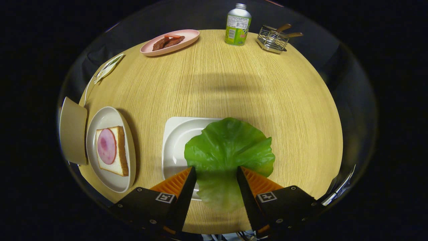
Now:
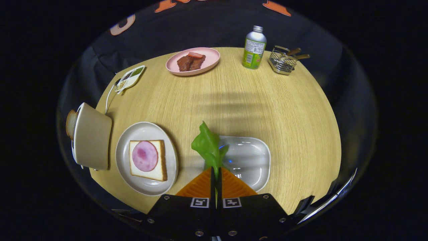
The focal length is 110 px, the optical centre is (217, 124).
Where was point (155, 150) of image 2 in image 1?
[113, 138]
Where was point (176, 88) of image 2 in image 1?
[146, 68]
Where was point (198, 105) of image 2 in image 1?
[164, 83]
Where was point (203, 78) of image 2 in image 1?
[176, 56]
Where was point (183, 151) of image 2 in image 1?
[142, 139]
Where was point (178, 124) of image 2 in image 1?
[140, 107]
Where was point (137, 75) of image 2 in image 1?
[114, 63]
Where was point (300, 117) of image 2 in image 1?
[295, 98]
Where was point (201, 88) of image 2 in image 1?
[171, 65]
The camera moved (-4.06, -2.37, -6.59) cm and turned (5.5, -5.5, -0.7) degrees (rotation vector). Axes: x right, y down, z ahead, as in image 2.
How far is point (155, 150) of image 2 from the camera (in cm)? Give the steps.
Match in image 1: (113, 138)
Lens distortion: too large to triangulate
Depth ≈ 20.8 cm
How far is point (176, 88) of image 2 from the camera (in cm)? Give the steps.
Match in image 1: (146, 68)
Lens distortion: too large to triangulate
Depth ≈ 31.2 cm
